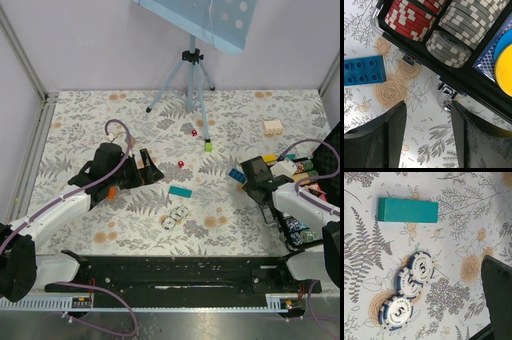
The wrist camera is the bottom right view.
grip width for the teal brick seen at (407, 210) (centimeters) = 2.6
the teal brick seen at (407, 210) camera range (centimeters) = 27.5
